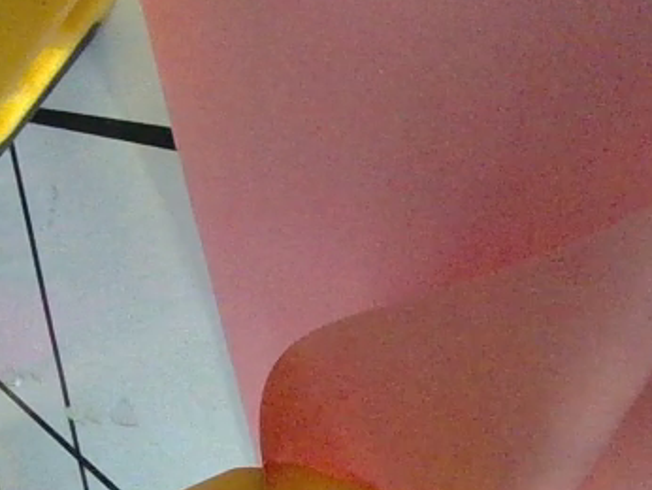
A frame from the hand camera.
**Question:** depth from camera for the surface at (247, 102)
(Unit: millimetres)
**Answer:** Around 105 mm.

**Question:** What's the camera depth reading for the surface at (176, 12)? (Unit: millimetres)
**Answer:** Around 111 mm.

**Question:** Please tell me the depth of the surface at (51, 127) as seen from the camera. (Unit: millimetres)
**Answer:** Around 156 mm.

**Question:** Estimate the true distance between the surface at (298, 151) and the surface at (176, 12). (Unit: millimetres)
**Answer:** I get 31 mm.

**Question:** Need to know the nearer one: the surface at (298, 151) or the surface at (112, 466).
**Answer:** The surface at (298, 151) sits closer.

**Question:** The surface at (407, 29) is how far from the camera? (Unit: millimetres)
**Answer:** Depth: 82 mm.

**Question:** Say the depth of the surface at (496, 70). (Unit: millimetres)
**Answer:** Roughly 76 mm from the viewpoint.

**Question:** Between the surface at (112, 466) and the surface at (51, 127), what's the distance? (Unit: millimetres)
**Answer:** Somewhere around 90 mm.

